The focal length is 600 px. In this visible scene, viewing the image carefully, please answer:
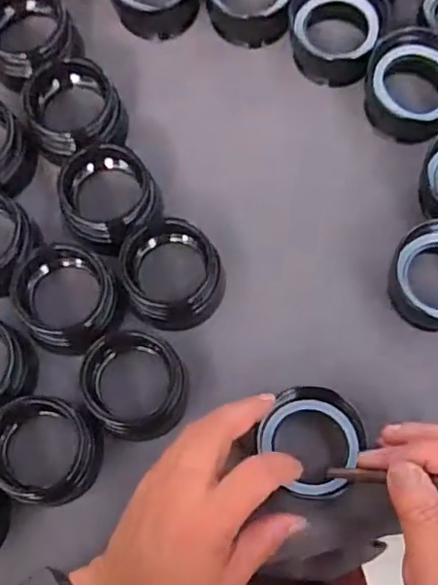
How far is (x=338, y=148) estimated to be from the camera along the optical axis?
0.470 metres

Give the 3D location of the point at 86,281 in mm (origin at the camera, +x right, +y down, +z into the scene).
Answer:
(-90, -4, 430)

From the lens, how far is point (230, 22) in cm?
49.1

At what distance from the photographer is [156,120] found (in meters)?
0.476

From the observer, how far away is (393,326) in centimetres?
40.8

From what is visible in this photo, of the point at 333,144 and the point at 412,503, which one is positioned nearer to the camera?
the point at 412,503

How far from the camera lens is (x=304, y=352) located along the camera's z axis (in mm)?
407

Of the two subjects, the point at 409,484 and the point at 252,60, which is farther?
the point at 252,60

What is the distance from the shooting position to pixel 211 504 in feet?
0.974

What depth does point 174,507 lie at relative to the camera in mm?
299

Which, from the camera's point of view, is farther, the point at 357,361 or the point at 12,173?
the point at 12,173

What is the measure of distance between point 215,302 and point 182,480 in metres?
0.137

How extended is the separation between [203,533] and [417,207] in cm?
28.1

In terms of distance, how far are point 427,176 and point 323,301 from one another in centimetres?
10.7

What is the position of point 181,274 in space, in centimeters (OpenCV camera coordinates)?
(-2.5, -0.9, 42.0)

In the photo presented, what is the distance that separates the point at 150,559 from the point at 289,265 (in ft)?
0.745

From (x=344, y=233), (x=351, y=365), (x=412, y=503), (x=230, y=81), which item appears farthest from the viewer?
(x=230, y=81)

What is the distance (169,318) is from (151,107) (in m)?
0.165

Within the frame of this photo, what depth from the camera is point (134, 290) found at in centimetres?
40.4

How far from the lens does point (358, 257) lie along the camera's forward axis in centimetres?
43.4

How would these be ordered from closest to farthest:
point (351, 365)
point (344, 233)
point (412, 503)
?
point (412, 503) → point (351, 365) → point (344, 233)

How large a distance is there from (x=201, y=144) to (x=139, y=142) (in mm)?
45

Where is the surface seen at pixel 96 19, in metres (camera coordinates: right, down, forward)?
(-0.089, -0.194, 0.505)
